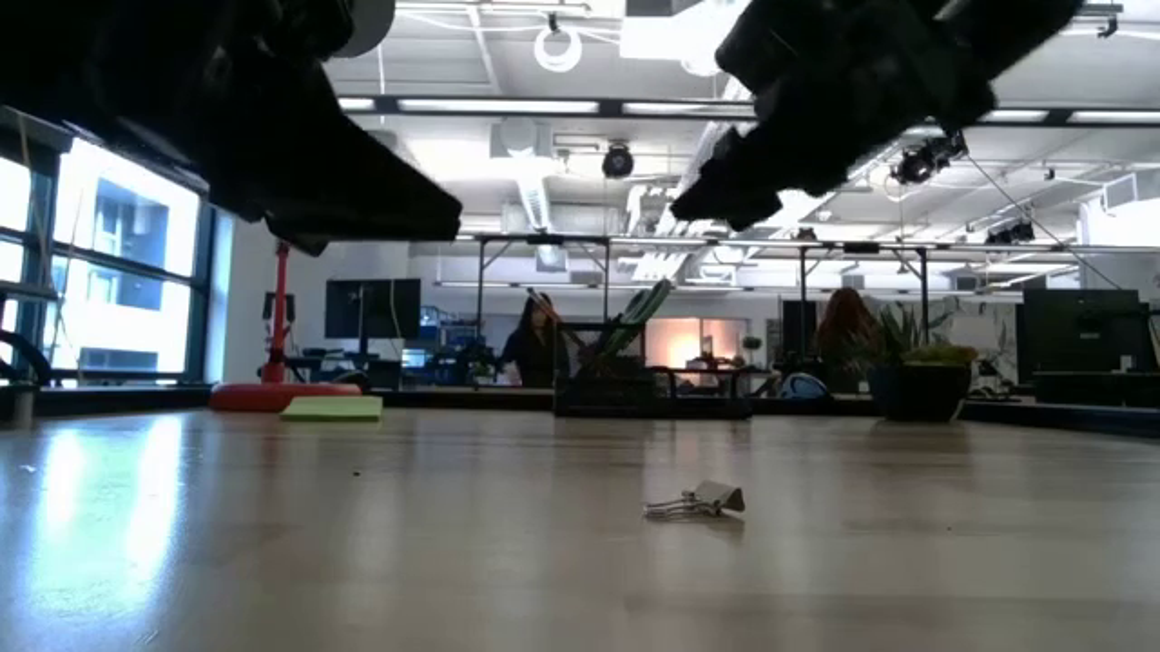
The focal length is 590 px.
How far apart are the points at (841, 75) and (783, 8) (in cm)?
5.1
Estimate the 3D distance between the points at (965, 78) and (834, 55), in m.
0.099
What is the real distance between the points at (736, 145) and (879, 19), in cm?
8.4
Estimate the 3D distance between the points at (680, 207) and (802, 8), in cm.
12.3
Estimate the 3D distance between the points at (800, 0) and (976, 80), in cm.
13.8
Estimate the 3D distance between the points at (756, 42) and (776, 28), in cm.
1.5
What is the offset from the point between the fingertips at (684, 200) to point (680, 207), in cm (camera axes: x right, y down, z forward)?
0.0, 0.2, 1.1
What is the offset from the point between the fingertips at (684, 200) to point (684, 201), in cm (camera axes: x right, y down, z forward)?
0.2, -0.2, 1.2
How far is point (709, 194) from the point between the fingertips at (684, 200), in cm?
1.8
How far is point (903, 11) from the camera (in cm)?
26.8
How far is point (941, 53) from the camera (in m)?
0.354
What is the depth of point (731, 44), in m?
0.362
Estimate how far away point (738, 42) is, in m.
0.358
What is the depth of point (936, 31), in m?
0.359
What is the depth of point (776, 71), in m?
0.357
